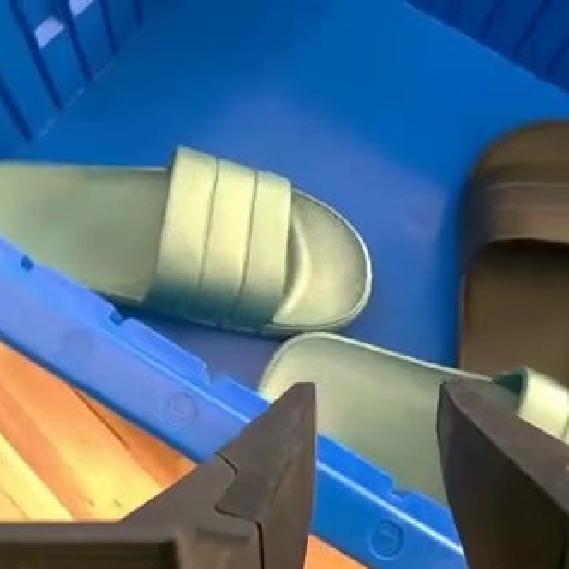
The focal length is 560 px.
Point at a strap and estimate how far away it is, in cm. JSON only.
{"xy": [221, 268], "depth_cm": 31.8}
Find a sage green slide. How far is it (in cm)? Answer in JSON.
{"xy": [194, 239], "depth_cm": 31.5}
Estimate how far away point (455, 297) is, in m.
0.397
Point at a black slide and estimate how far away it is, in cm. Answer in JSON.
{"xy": [545, 240], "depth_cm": 34.9}
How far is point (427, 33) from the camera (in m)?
0.475
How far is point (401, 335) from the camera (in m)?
0.379
